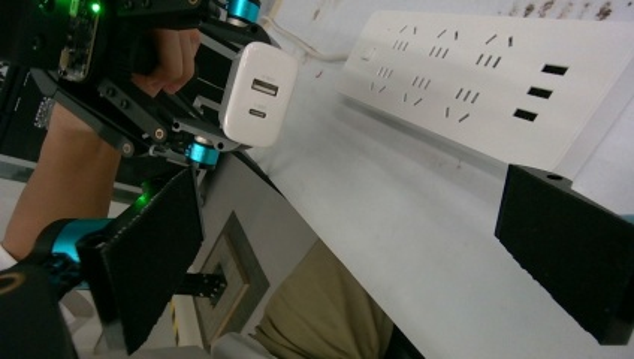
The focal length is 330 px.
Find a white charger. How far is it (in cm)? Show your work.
Location: (262, 74)
Edge pixels: (242, 142), (271, 47)
Span in pixels = √((271 - 242)² + (142 - 47)²) = 99 px
True span ≈ 4.6 cm
Distance = focal length × true span / span in pixels = 330 × 4.6 / 99 = 15.3 cm
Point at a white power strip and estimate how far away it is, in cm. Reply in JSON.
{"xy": [513, 86], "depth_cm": 19.1}
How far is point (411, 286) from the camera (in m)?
0.233
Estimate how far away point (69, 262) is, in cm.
6.6
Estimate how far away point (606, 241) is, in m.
0.066
